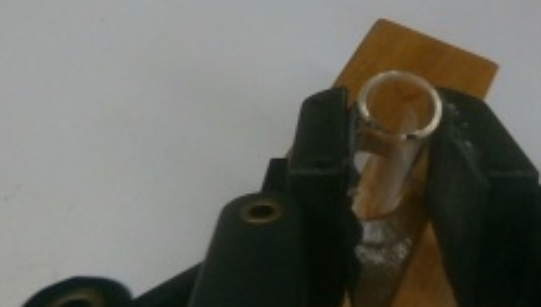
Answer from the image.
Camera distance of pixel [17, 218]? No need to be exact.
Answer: 21 centimeters, roughly.
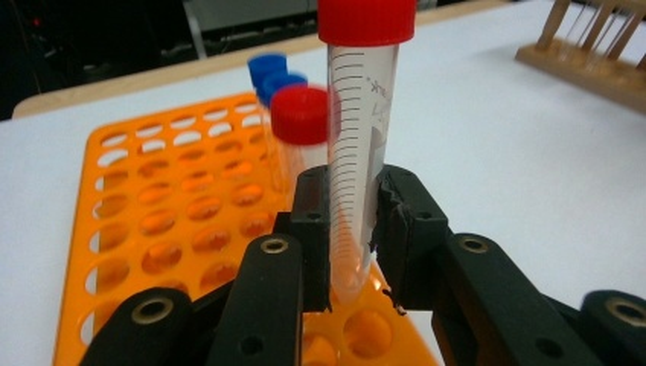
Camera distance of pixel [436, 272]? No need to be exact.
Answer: 8 centimeters, roughly.
